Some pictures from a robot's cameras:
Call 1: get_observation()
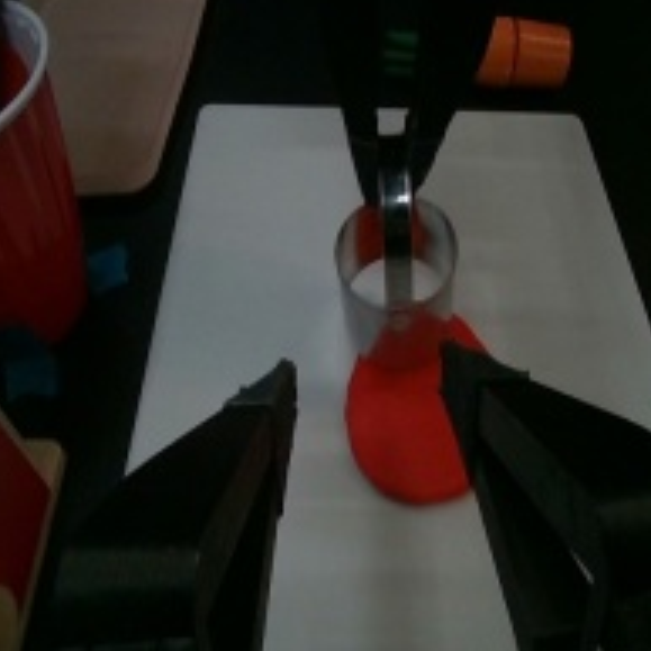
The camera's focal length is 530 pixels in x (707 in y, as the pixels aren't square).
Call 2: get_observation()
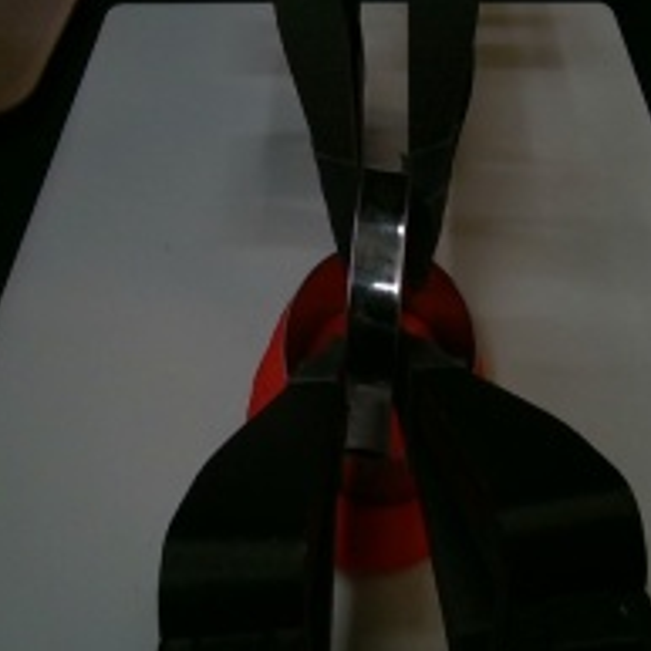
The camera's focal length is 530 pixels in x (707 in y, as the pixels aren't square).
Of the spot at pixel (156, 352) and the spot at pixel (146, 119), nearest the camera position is the spot at pixel (156, 352).
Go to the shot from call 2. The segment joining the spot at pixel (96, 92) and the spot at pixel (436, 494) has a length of 0.195 meters.
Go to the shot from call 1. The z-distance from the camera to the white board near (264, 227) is 0.316 meters.
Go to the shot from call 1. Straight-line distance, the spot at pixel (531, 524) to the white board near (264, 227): 0.232 meters.
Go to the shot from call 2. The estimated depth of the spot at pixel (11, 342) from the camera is 0.183 meters.
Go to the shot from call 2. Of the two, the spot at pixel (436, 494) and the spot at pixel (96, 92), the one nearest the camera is the spot at pixel (436, 494).
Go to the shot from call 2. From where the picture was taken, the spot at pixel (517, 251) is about 0.183 meters away.
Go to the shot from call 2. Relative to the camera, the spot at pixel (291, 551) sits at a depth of 0.073 meters.
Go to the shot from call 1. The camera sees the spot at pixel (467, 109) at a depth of 0.363 meters.
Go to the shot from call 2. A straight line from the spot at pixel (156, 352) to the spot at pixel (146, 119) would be 0.083 meters long.
